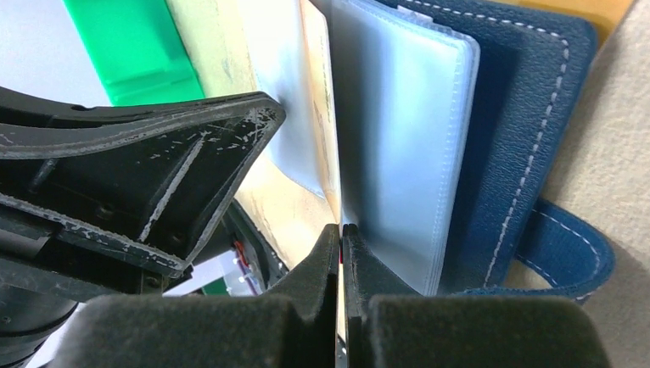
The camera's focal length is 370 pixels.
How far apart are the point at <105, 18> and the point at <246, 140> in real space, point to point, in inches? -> 10 in
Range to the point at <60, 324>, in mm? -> 166 mm from the camera.
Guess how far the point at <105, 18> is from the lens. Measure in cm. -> The camera is 33 cm from the point at <105, 18>.
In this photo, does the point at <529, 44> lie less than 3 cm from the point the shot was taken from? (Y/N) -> N
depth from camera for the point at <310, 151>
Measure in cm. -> Estimated at 15 cm.
